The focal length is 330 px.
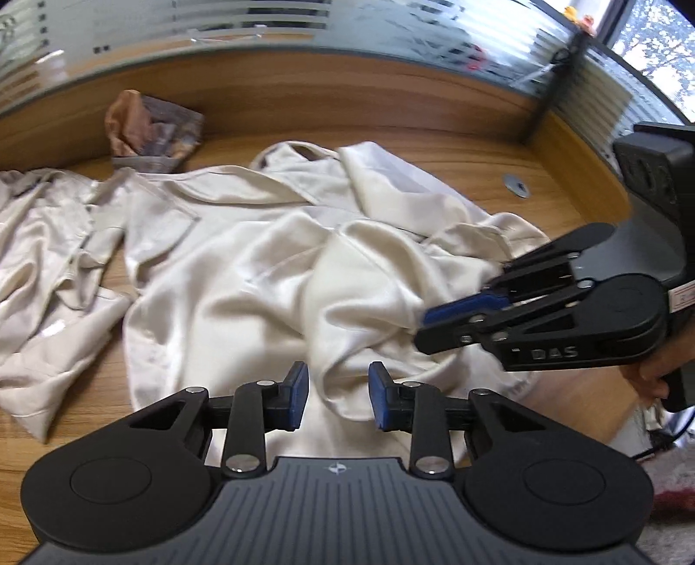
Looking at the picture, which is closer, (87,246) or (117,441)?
(117,441)

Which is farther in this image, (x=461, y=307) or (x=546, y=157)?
(x=546, y=157)

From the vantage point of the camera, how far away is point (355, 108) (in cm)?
46.5

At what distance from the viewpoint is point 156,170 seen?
0.340 metres

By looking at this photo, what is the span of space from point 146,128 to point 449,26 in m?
0.480

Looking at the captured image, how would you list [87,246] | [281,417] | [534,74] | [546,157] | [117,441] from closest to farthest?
1. [117,441]
2. [281,417]
3. [87,246]
4. [534,74]
5. [546,157]

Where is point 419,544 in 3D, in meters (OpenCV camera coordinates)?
(0.012, 0.039, 0.037)

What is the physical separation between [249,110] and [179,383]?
38.3 centimetres

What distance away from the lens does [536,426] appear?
0.068 metres

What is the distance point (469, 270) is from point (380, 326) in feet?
0.554

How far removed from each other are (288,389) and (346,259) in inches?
4.97

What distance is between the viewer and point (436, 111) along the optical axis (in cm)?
51.2

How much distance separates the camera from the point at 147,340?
0.249 meters

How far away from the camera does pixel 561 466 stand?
0.048 meters

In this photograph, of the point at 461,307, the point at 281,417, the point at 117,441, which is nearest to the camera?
the point at 117,441

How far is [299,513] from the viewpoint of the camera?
0.147 feet

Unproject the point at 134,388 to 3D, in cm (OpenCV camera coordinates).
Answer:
(-16.7, 7.9, 21.4)

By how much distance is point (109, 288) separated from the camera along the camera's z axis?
269 millimetres

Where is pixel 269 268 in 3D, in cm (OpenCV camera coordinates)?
(-6.1, -1.8, 27.2)

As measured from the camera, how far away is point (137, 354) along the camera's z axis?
23.8cm

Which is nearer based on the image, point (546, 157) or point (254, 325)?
point (254, 325)

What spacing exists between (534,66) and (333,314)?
67.4 cm

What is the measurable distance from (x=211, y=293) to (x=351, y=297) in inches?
5.07
